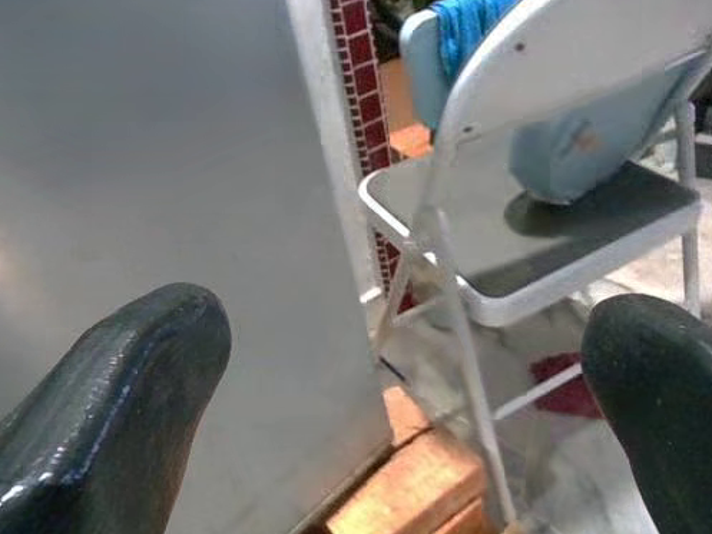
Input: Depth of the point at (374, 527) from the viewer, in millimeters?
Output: Roughly 725 millimeters
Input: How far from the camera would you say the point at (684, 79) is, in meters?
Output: Roughly 0.769 meters
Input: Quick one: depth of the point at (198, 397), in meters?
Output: Roughly 0.090 meters
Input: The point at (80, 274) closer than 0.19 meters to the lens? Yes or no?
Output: No
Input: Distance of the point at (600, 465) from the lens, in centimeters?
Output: Roughly 92.1 centimeters
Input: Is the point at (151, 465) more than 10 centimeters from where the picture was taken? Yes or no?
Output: No
